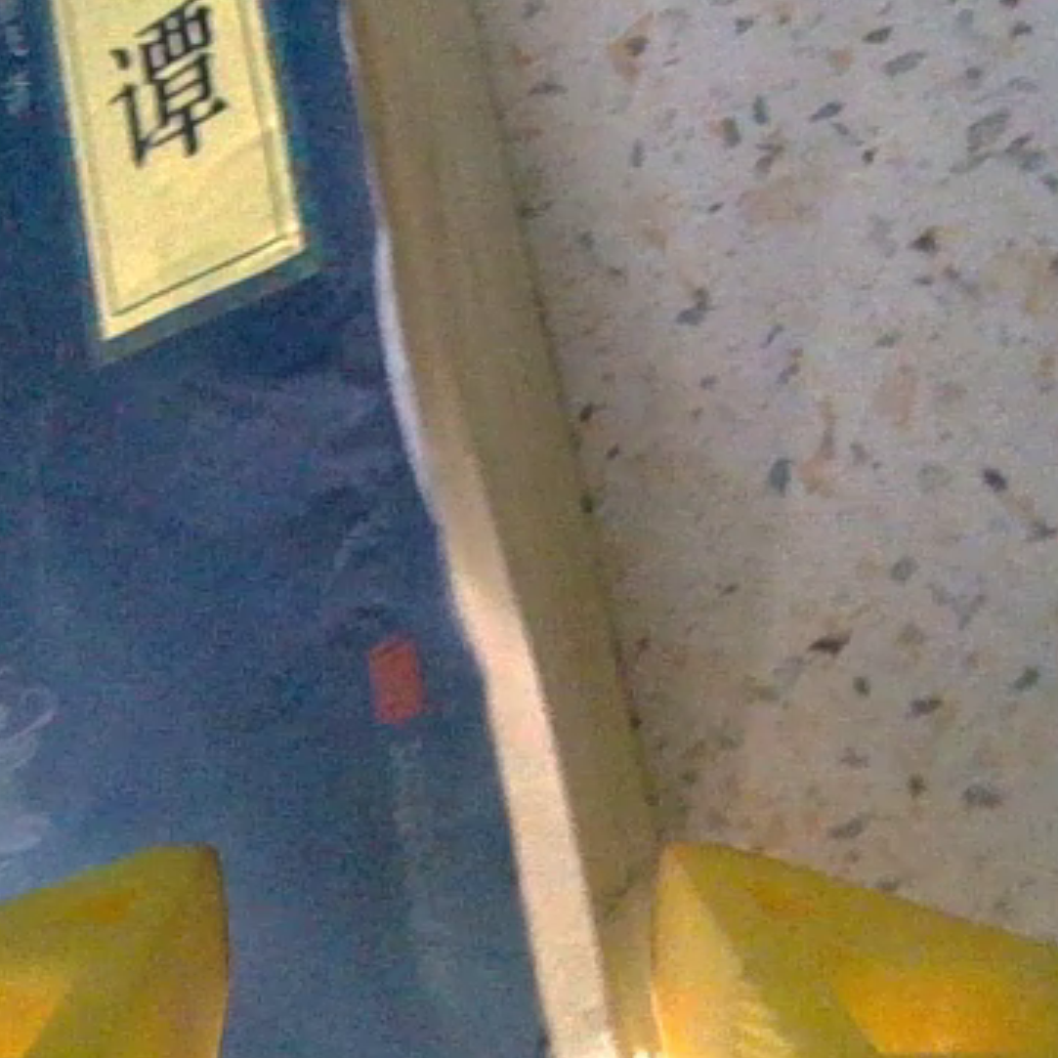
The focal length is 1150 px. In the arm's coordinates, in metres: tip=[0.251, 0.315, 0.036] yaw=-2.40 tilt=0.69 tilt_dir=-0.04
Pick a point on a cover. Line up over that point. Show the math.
Cover: at (65, 496)
Going straight down, the gripper lands at: (473, 881)
Error right in the image ~ -0.054 m
Error up in the image ~ 0.033 m
Image right, in the arm's axes = (cos(yaw), sin(yaw)) = (cos(-2.40), sin(-2.40)) = (-0.737, -0.675)
Image up, in the arm's axes = (-sin(yaw), cos(yaw)) = (0.675, -0.737)
Move = error right * image right + error up * image up = -0.054 * (-0.737, -0.675) + 0.033 * (0.675, -0.737) = (0.062, 0.012) m
Target = tip + move = (0.251, 0.315) + (0.062, 0.012) = (0.313, 0.327) m
Distance to move = sqrt(0.062**2 + 0.012**2) = 0.063 m
Lined up before the move (within 0.02 m)? 0.063 >= 0.02, so no
